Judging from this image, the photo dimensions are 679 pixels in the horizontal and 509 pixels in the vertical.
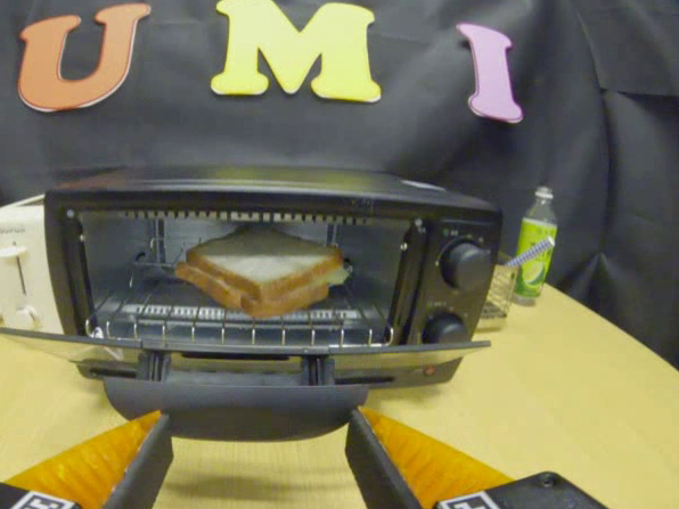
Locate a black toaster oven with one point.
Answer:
(276, 260)

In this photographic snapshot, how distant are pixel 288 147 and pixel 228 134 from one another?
0.403 ft

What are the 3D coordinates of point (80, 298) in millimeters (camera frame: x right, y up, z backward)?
(-199, -38, -231)

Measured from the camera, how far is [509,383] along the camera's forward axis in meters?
0.335

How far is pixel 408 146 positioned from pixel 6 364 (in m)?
0.803

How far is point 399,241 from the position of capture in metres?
0.269

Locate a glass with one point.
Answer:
(501, 287)

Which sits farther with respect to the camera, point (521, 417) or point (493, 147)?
point (493, 147)

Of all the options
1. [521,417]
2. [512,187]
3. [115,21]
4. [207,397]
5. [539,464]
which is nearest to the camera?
[207,397]

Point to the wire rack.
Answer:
[162,318]

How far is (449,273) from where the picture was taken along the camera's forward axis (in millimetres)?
262

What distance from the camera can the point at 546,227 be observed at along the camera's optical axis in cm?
54.2

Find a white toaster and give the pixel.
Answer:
(16, 271)

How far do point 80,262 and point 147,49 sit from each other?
2.146 ft

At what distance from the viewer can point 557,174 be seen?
0.852 metres

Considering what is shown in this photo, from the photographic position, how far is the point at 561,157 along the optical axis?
2.770 feet

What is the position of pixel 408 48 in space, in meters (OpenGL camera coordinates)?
(0.188, 0.542, -0.709)

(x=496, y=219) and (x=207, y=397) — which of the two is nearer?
(x=207, y=397)

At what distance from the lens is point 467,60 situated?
73.0cm

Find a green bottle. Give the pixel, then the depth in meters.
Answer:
(534, 246), 0.500 meters

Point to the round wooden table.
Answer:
(572, 396)

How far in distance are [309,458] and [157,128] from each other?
698 mm

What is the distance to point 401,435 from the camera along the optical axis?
0.397 feet
